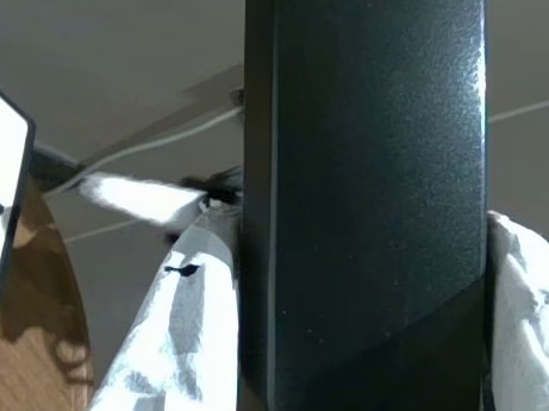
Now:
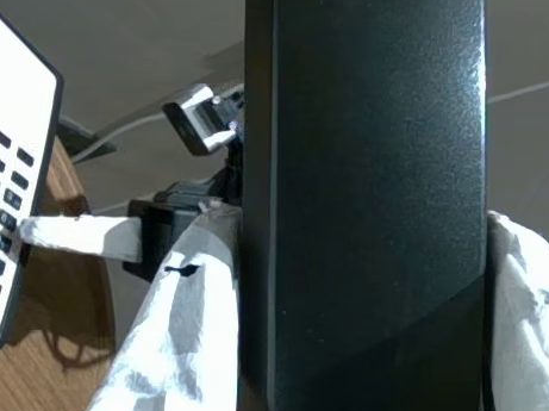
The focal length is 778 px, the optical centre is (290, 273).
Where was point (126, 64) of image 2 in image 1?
[107, 97]
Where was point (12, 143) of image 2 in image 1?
out of view
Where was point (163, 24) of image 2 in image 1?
[142, 59]
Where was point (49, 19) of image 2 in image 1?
[27, 56]
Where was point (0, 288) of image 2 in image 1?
out of view
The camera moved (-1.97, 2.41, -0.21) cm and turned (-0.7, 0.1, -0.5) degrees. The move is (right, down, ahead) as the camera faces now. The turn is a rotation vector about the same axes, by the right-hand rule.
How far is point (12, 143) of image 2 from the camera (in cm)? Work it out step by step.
In image 1: out of view, so can't triangulate
Depth by eye ≈ 49.6 cm
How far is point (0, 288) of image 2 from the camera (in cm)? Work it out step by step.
In image 1: out of view, so can't triangulate
Depth by eye ≈ 47.6 cm
